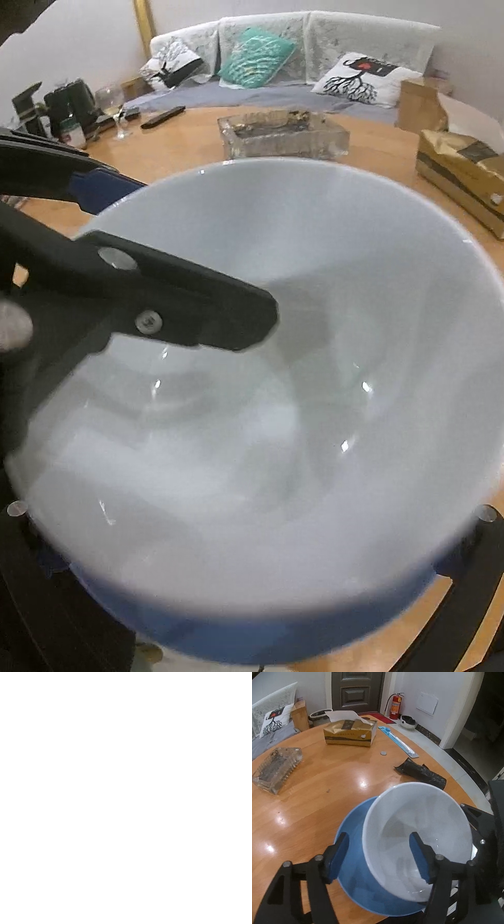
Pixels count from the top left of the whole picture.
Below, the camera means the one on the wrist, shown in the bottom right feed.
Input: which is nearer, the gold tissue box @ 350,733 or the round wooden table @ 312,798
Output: The round wooden table
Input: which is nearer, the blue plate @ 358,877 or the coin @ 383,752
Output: The blue plate
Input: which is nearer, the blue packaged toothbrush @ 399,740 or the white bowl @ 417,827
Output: The white bowl
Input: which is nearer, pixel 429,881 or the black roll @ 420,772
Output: Pixel 429,881
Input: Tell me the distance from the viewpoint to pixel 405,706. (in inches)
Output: About 56.8 inches
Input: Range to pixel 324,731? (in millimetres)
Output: About 305 millimetres
